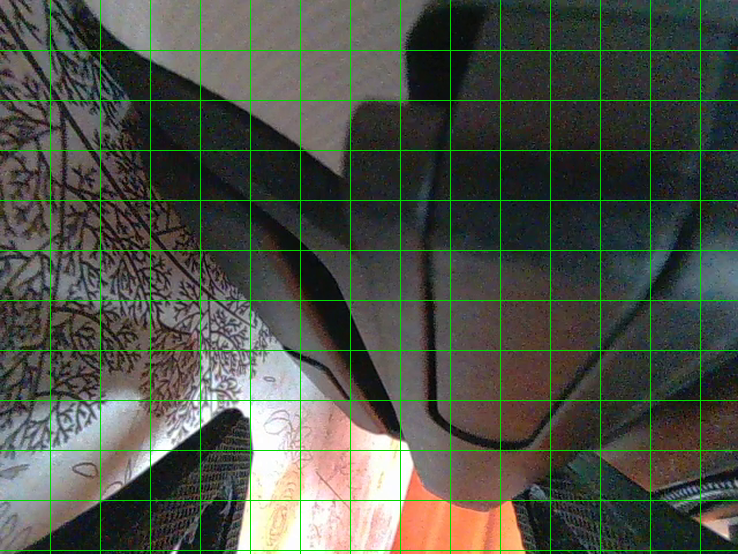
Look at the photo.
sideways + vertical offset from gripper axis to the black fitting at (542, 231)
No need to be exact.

Roughly 0 inches right and 2 inches up.

